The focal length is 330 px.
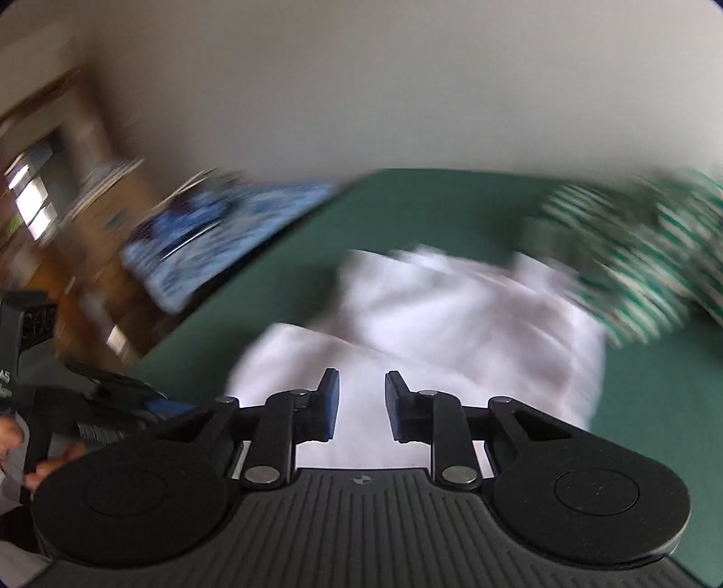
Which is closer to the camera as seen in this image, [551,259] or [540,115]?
[551,259]

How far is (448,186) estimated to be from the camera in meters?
0.585

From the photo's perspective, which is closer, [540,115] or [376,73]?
[540,115]

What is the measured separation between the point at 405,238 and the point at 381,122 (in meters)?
0.360

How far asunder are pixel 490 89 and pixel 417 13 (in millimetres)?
204

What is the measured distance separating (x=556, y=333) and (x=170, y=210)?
1012 millimetres

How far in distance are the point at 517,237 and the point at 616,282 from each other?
0.167 meters

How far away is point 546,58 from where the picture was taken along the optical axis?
0.397m

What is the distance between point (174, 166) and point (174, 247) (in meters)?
0.806

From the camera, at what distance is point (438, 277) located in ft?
1.028

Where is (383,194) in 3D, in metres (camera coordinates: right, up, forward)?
(0.045, 0.186, 0.620)

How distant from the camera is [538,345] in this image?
0.771 ft

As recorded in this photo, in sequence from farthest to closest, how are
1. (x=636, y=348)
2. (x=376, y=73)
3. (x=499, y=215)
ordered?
(x=376, y=73)
(x=499, y=215)
(x=636, y=348)

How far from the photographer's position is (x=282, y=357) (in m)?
0.266

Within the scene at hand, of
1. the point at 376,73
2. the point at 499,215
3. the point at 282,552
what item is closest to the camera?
the point at 282,552

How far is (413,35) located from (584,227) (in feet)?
1.593

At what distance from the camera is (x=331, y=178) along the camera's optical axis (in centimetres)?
85.0

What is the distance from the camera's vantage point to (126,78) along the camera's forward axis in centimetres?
108.0

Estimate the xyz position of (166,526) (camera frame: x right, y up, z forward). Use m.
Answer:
(-0.032, -0.038, 0.038)

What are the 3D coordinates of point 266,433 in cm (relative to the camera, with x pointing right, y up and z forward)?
(-2.2, -3.3, 7.1)

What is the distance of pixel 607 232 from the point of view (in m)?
0.290

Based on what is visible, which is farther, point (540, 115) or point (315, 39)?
point (315, 39)

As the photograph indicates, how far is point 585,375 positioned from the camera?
0.212 meters
